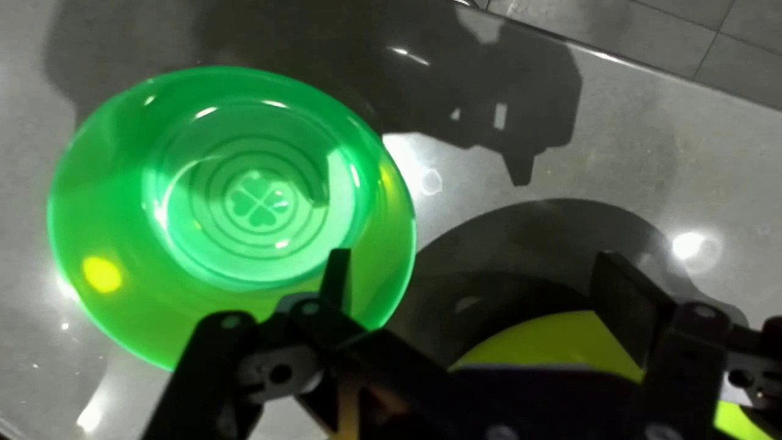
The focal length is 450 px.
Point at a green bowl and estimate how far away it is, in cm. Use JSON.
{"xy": [226, 176], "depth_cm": 18.8}
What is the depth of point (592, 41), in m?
1.168
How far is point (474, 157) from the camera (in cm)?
20.6
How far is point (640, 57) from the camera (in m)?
1.203
